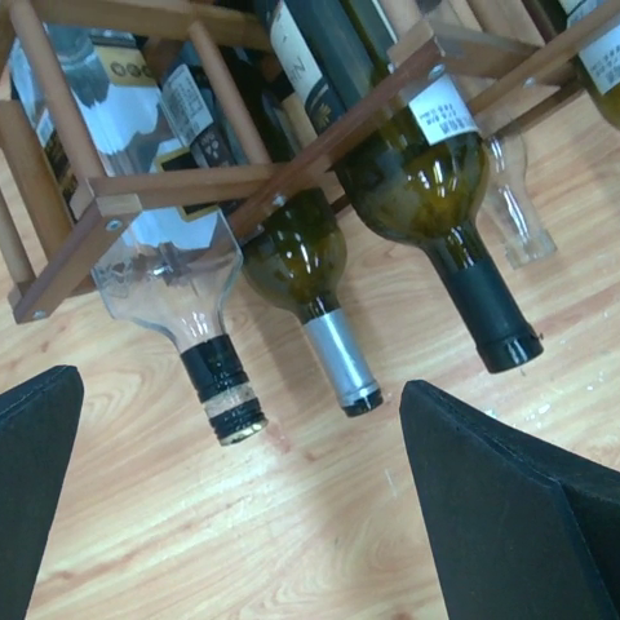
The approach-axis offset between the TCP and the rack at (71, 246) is 10 cm.
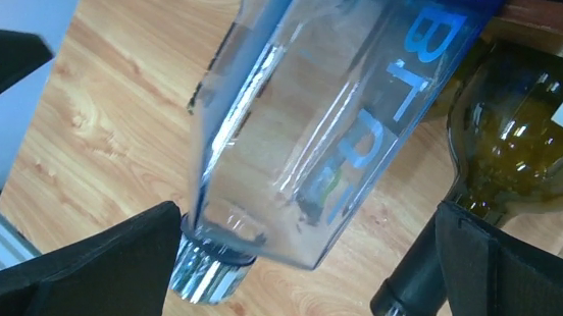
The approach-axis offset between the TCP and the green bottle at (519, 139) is 3 cm.
